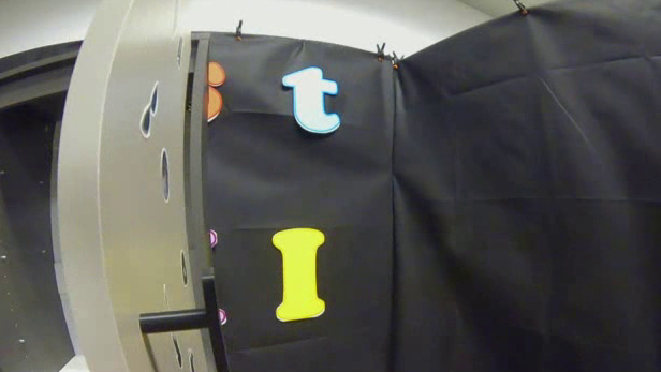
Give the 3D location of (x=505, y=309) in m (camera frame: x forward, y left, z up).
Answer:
(0.885, -0.524, -0.391)

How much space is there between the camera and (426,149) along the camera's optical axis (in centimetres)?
130.5

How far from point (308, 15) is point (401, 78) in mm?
516

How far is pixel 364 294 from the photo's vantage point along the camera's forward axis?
4.157 ft

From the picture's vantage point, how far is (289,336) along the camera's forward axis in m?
1.110

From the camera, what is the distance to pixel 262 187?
115.7 cm

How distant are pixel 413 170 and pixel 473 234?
405 millimetres

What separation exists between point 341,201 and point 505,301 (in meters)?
0.689

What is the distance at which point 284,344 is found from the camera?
1099 mm

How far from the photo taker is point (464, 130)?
43.93 inches

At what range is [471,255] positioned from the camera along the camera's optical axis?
1045 mm

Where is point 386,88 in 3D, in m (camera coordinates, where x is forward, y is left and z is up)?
(1.454, -0.230, 0.492)

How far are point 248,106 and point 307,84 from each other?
0.246m

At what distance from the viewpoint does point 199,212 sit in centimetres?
45.9

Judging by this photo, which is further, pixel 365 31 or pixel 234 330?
pixel 365 31

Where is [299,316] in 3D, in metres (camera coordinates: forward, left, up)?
(1.140, 0.111, -0.516)

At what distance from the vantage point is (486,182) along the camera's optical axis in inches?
39.96

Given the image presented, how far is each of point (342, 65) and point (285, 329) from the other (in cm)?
118.2

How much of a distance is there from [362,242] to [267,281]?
392mm
